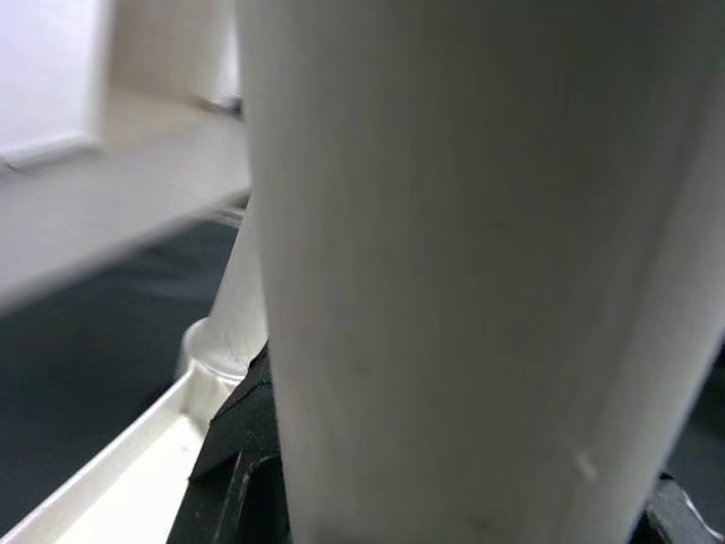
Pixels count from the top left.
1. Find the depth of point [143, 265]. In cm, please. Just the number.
31.4
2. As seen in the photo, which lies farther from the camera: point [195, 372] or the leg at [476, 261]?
point [195, 372]
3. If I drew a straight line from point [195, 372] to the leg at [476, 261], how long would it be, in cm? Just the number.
23.4
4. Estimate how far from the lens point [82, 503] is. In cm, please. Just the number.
17.9
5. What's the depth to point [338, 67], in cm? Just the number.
4.2
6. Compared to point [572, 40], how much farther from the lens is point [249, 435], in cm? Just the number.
2.8
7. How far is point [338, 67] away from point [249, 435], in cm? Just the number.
5.1
